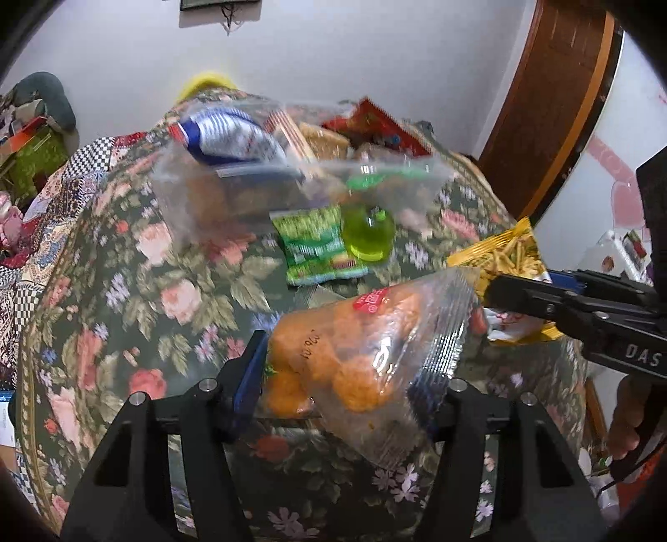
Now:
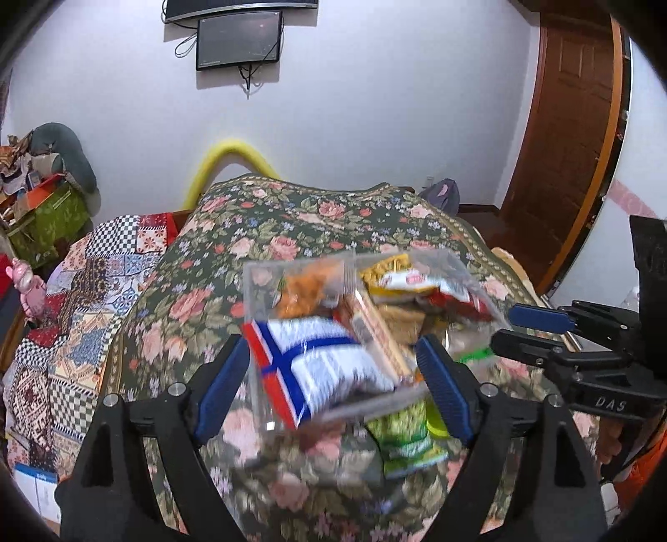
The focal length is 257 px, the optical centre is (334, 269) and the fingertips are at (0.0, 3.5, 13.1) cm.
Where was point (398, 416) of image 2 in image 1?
[307, 214]
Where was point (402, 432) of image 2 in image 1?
[308, 229]
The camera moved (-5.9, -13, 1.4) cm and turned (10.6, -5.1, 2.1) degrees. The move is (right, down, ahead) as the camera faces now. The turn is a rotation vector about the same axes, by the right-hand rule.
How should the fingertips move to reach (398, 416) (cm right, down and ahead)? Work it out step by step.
Same point in image 1: (307, 214)
Lens distortion: too large to triangulate
Depth by eye ≈ 18.4 cm
Right of the camera ≈ 5.4 cm
Down from the camera ≈ 12.3 cm
From the fingertips = (right, down, depth) - fingertips = (5.4, 12.3, 18.4) - (0.0, 3.5, 13.1) = (5.4, 8.8, 5.3) cm
Is that point where the fingertips would close? no
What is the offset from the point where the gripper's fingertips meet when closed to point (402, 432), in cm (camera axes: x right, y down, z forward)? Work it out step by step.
Same point in image 1: (308, 229)
Lens distortion: too large to triangulate
Depth by eye ≈ 17.5 cm
Right of the camera ≈ 5.6 cm
Down from the camera ≈ 13.5 cm
From the fingertips = (right, down, depth) - fingertips = (5.6, 13.5, 17.5) - (0.0, 3.5, 13.1) = (5.6, 10.0, 4.4) cm
Is that point where the fingertips would close? no
